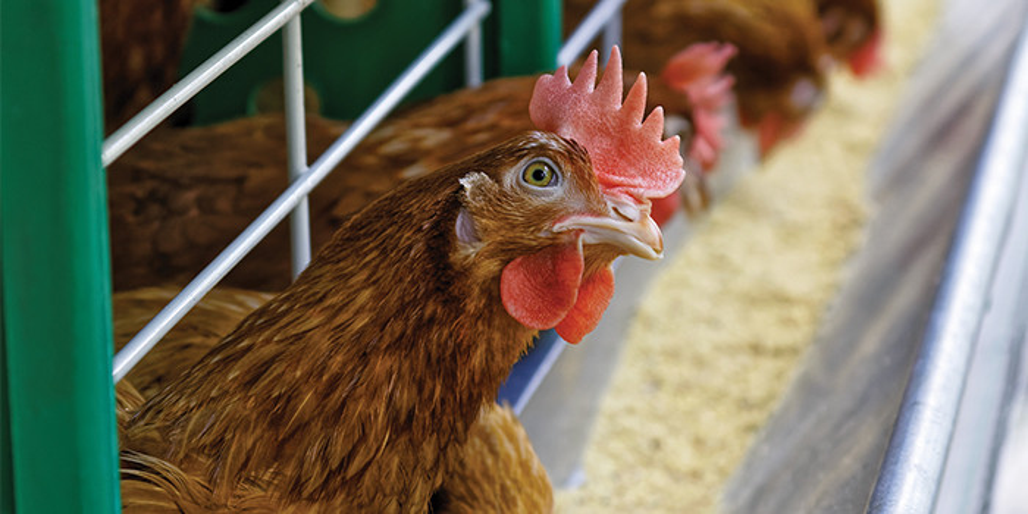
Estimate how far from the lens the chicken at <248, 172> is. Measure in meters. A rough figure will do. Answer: Around 0.88 m.
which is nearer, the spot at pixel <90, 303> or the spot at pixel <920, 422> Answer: The spot at pixel <90, 303>.
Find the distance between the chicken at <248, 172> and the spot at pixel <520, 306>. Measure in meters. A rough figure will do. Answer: Around 0.25 m.
